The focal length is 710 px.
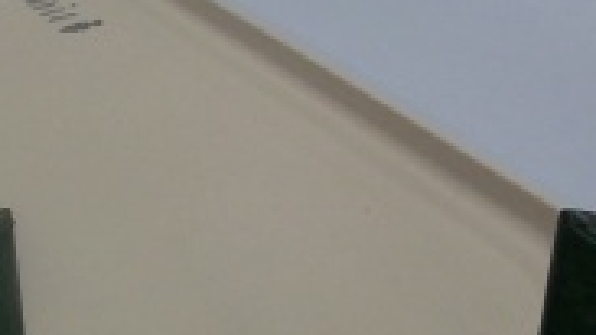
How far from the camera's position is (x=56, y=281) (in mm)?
221

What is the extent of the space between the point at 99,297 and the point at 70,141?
0.081 metres

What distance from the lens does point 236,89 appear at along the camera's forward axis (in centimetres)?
29.6

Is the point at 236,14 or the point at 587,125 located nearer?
the point at 587,125

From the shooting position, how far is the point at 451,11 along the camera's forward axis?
35.0 cm

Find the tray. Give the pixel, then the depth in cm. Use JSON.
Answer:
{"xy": [206, 164], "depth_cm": 26.3}

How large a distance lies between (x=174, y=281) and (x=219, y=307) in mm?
19

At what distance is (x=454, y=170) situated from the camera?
254 millimetres

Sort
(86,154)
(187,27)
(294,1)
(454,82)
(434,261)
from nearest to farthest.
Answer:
1. (434,261)
2. (86,154)
3. (454,82)
4. (187,27)
5. (294,1)

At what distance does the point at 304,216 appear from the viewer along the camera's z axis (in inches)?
9.55

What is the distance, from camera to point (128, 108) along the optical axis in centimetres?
28.7

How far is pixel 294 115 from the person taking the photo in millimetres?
283

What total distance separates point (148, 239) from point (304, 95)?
94 mm

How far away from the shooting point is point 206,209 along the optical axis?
9.62 inches

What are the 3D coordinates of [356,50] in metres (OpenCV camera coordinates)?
(0.025, -0.052, 0.325)

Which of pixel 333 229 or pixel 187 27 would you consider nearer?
pixel 333 229

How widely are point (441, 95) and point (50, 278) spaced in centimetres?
17.1

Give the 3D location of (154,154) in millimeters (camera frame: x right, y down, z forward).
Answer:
(-55, -5, 267)
